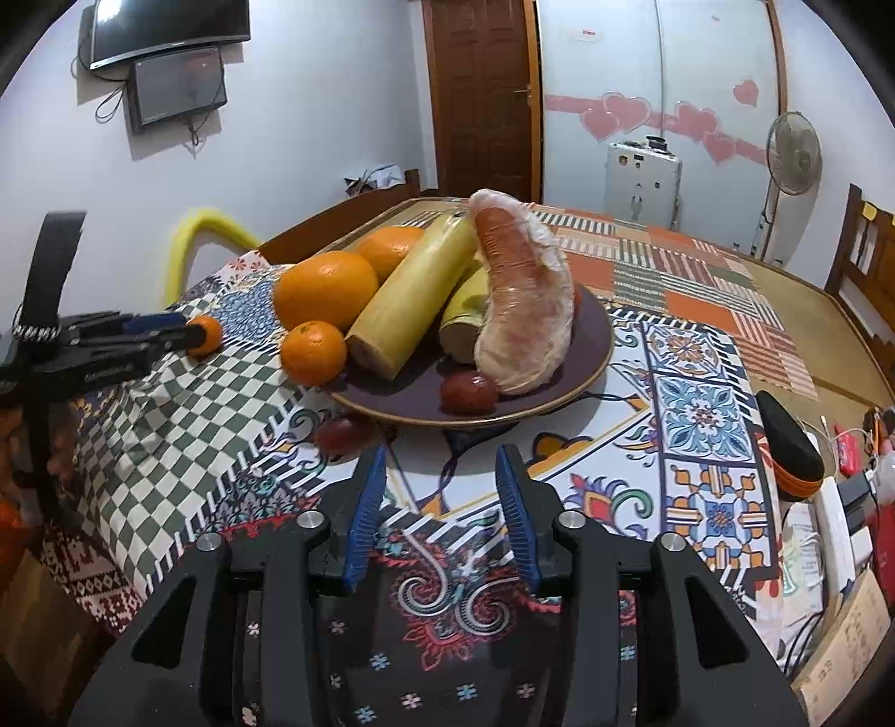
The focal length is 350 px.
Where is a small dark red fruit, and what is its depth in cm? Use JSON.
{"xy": [469, 391], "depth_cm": 15.0}
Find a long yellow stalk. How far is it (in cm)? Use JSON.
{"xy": [417, 296], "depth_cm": 17.7}
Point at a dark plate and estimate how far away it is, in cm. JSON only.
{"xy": [593, 358], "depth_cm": 17.1}
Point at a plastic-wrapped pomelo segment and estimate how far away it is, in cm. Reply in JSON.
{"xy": [526, 302], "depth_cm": 16.1}
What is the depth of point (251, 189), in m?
1.196
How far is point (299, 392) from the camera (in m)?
0.203
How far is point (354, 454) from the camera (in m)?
0.164
